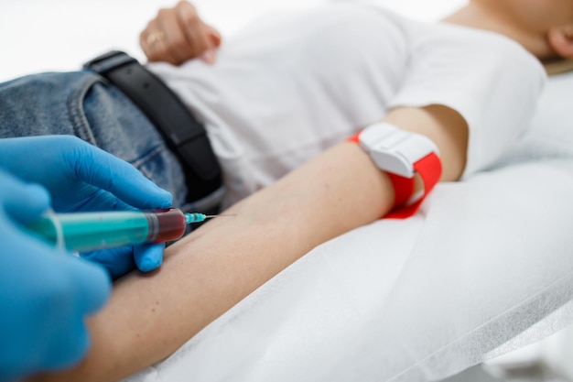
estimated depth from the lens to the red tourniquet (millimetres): 557
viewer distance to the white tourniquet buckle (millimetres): 534
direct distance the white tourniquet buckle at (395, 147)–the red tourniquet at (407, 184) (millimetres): 38
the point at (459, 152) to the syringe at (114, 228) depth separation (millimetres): 186
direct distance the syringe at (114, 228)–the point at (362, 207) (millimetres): 209
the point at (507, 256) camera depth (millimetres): 500
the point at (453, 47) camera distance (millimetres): 639
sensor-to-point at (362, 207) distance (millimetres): 543
